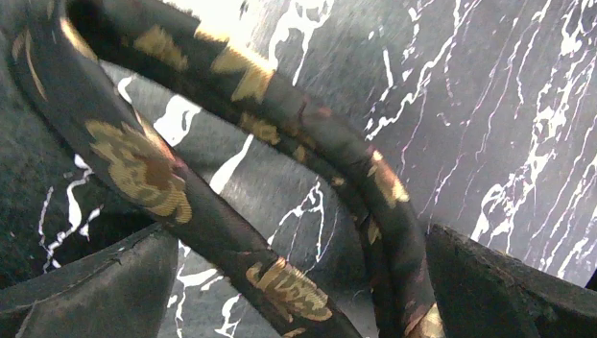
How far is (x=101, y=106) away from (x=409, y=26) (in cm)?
13.3

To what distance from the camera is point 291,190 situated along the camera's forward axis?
0.178 m

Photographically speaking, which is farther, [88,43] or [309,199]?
[309,199]

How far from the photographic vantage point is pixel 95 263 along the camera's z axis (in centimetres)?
10.1

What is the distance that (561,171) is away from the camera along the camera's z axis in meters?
0.316

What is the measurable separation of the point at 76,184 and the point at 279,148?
0.069 metres

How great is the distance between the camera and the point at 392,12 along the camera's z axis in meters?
0.176

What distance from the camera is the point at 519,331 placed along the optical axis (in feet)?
0.271

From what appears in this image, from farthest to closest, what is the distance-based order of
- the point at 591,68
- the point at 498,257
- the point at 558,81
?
1. the point at 591,68
2. the point at 558,81
3. the point at 498,257

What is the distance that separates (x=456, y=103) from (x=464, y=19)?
4.2cm

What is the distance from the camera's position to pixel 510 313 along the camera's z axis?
0.285 feet

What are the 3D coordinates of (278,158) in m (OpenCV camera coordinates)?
(-0.008, -0.004, 0.169)

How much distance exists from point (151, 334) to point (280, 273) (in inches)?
1.77

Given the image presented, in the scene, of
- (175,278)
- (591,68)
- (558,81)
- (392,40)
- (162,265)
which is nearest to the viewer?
(162,265)

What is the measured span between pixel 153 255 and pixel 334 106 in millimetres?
94

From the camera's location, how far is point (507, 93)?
24.3 centimetres

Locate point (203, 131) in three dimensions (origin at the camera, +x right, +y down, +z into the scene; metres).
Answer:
(-0.033, -0.013, 0.148)

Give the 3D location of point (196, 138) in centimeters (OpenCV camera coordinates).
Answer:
(-3.6, -1.1, 14.7)

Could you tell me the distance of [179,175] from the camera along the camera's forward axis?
0.125 meters

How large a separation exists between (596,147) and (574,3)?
14.6 centimetres

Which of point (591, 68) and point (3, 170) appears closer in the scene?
point (3, 170)

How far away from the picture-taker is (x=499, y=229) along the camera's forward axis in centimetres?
29.2

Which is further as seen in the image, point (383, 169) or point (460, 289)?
point (383, 169)
